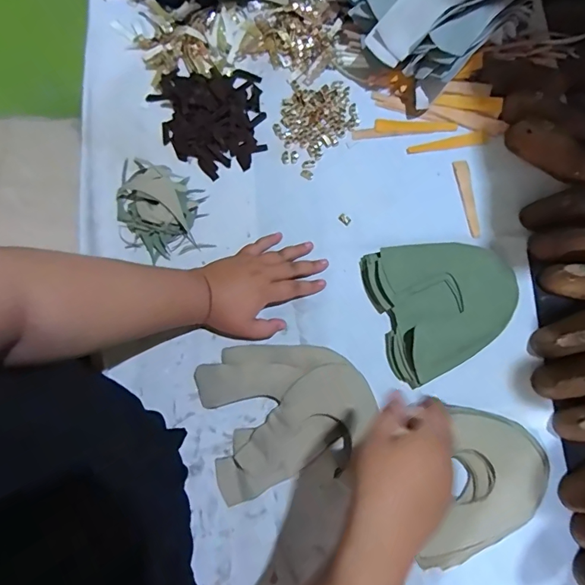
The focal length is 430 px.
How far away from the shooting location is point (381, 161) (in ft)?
1.94

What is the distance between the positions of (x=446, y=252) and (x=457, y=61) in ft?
0.79

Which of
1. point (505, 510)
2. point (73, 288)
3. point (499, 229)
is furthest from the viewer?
point (499, 229)

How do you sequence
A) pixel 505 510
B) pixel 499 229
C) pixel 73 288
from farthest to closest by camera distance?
pixel 499 229 > pixel 505 510 > pixel 73 288

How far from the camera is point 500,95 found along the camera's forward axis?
568 mm

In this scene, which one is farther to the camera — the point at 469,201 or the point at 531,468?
the point at 469,201

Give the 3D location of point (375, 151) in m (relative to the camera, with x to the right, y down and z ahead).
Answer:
(0.118, -0.200, 0.595)

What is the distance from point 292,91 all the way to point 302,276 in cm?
27.8

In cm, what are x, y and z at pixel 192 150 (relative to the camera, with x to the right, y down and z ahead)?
(-13.8, -19.7, 59.3)

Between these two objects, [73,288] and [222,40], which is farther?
[222,40]

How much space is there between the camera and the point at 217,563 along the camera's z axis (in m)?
0.51

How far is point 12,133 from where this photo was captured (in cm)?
154.8

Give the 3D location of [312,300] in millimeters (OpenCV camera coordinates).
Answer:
(27, 10, 564)

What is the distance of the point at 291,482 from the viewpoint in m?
0.52

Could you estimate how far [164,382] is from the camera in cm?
54.1

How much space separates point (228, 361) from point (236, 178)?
25.0 centimetres

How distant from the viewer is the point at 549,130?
544mm

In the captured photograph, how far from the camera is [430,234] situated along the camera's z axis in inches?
22.32

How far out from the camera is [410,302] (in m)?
0.53

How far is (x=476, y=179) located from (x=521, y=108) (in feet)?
0.35

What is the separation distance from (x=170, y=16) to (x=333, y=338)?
1.718ft

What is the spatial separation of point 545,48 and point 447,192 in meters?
0.26
